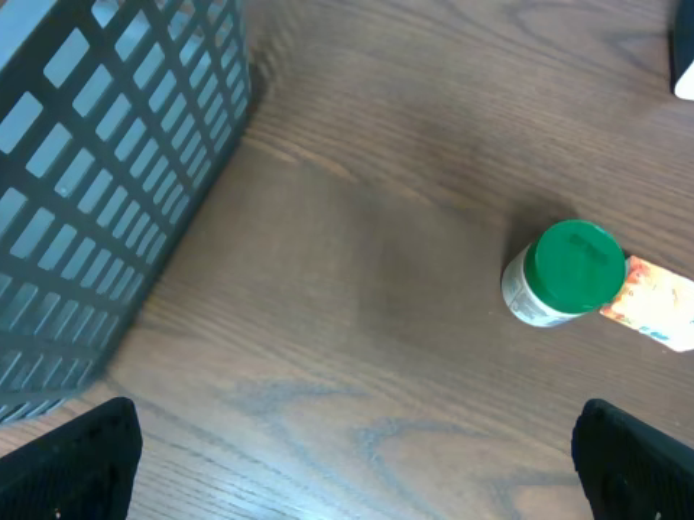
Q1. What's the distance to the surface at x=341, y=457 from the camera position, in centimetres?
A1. about 37.2 centimetres

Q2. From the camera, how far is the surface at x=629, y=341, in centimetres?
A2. about 39.7 centimetres

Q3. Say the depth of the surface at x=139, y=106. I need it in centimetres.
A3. about 26.5 centimetres

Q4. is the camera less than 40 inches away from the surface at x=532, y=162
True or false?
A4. true

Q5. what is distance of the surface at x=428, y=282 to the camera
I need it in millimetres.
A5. about 413 millimetres

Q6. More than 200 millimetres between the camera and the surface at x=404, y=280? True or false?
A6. true

